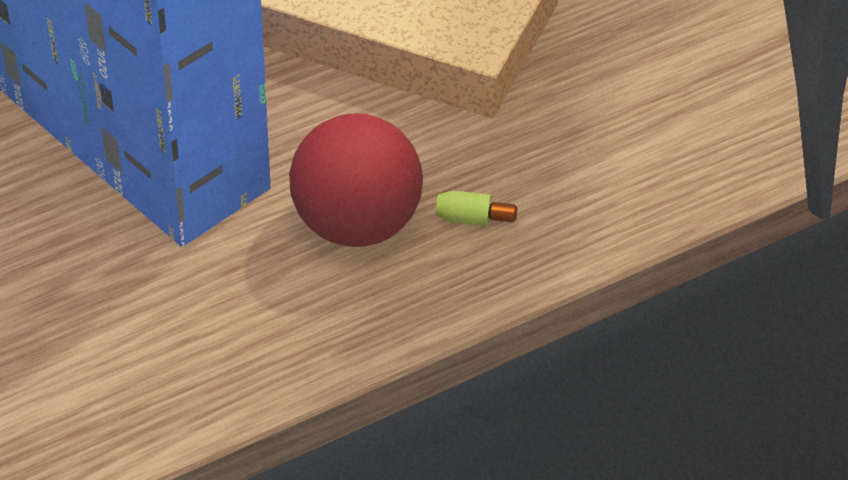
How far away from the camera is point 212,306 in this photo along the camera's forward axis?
3.309 feet

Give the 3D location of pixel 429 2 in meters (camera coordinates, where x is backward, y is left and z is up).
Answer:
(-1.108, -0.003, 0.126)

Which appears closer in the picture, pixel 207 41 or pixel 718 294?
pixel 207 41

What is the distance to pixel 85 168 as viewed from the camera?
1066 millimetres

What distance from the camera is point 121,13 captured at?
37.05 inches

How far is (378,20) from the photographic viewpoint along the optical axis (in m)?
1.098

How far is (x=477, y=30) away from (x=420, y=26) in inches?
1.18

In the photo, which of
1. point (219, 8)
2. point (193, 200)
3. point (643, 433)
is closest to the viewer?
point (219, 8)

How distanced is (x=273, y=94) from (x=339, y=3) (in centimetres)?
5.9

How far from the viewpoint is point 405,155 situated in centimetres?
100.2

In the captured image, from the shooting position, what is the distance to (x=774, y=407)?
2145 mm

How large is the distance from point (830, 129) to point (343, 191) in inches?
9.33

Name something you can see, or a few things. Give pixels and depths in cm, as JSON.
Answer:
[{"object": "plug", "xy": [473, 208], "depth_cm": 103.5}]

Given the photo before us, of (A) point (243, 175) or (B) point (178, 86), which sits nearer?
(B) point (178, 86)

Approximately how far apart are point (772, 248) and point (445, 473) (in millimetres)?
470

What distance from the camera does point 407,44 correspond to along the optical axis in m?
1.086

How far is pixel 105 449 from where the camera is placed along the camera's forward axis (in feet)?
3.125

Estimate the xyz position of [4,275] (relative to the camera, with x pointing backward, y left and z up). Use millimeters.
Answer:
(-1019, 204, -17)
